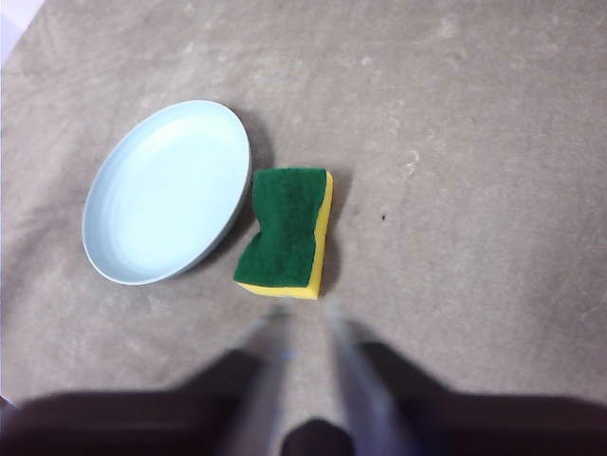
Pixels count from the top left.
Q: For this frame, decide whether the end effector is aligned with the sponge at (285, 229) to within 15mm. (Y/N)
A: N
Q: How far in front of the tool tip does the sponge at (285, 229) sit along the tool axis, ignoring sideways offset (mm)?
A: 140
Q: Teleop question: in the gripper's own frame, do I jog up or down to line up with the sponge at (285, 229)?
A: down
